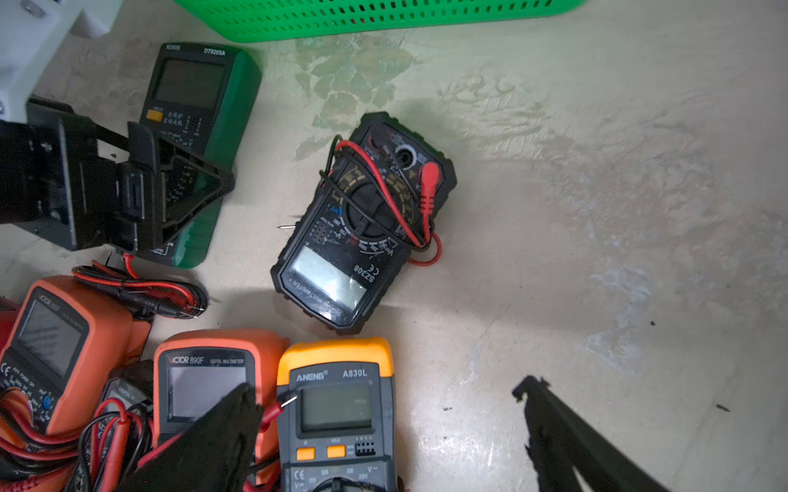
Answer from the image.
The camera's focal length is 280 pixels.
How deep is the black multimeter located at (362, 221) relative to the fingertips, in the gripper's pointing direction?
86 mm.
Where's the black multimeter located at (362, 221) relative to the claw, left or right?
Left.
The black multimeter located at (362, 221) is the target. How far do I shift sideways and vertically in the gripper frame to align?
Left by 17 mm; up by 27 mm.
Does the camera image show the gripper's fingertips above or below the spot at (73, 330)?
Below.
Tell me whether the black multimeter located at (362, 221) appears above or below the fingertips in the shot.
Above.
